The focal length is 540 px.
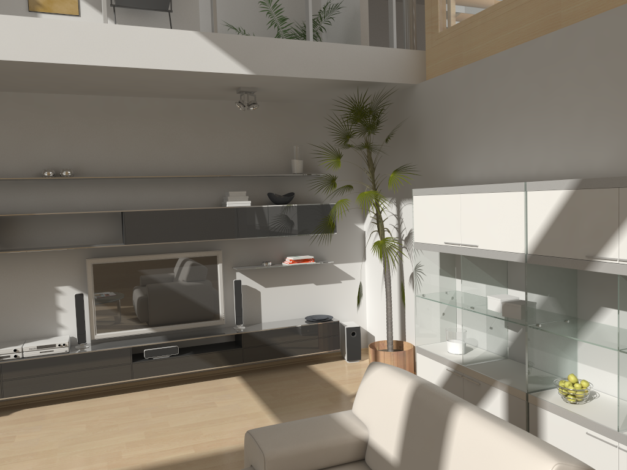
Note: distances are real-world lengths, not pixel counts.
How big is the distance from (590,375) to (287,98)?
355cm

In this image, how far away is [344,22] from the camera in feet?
20.5

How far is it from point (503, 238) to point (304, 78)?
2133 millimetres

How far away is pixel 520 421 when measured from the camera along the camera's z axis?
10.9 ft

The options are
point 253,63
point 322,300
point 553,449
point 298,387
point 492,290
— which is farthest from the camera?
point 322,300

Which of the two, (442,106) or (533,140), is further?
(442,106)

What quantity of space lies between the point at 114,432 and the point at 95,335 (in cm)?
109

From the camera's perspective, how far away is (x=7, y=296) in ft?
15.4

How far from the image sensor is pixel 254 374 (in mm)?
5366

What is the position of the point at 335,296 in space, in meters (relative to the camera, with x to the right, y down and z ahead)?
(0.23, 0.66, 5.86)

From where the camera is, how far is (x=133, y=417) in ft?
14.3

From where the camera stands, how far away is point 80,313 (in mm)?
4786

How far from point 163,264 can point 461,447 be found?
3.66 meters

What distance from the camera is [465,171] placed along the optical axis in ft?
14.1

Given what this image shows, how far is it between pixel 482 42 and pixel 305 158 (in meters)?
2.15

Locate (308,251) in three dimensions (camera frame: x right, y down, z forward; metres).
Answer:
(-0.05, 0.17, 5.72)

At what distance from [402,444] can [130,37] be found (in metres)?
3.31

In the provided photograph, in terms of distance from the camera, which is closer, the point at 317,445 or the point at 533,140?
the point at 317,445

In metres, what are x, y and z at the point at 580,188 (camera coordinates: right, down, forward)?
(1.38, -0.24, 2.81)

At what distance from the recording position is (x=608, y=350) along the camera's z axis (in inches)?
125

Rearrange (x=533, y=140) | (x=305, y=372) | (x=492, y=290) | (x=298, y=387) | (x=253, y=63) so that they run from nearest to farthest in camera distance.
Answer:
(x=533, y=140)
(x=492, y=290)
(x=253, y=63)
(x=298, y=387)
(x=305, y=372)

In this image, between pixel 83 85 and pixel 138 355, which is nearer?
pixel 83 85

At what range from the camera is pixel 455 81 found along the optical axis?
14.3ft
